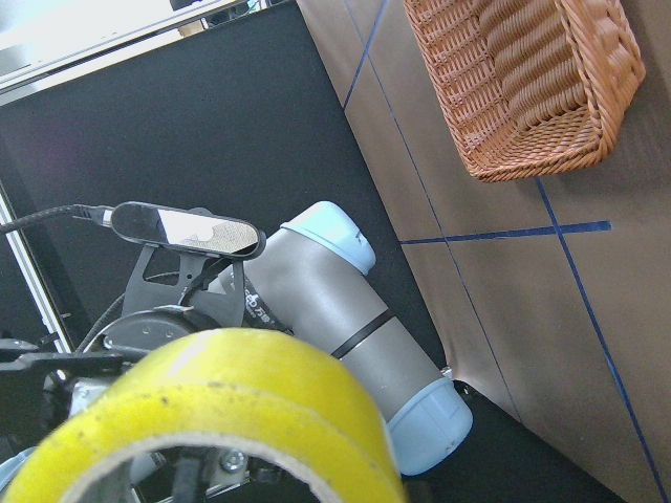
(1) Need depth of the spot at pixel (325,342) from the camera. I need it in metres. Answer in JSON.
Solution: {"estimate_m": 0.411}
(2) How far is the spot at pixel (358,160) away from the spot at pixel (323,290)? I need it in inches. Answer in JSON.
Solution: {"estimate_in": 38.1}
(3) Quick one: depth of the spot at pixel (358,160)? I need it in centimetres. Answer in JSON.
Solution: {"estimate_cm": 133.9}
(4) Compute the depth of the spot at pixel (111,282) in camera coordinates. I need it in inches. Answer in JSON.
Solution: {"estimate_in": 50.4}
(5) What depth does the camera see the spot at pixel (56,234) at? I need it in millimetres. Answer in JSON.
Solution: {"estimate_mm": 1264}
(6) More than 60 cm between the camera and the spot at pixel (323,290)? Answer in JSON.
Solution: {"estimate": false}
